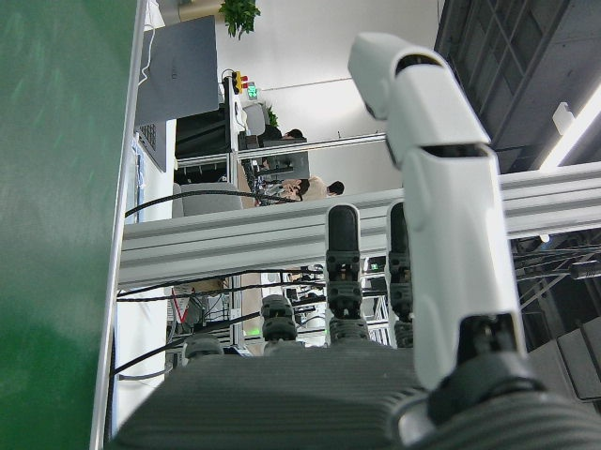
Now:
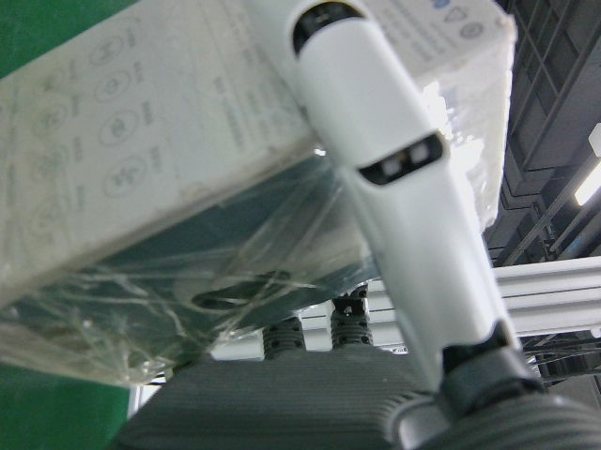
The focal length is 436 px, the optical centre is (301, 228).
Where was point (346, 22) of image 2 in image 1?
moved
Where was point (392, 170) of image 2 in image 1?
moved
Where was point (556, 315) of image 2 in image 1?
[512, 220]
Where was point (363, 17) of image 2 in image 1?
moved
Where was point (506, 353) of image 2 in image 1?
on the gripper
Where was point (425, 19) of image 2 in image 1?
out of view
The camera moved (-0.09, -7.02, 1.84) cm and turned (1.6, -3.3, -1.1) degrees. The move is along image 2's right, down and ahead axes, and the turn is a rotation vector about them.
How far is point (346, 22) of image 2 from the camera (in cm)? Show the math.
In image 1: it moved, so can't triangulate
Estimated depth ≈ 10.1 cm
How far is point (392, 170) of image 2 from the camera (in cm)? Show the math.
In image 1: it moved, so can't triangulate
Estimated depth ≈ 8.9 cm
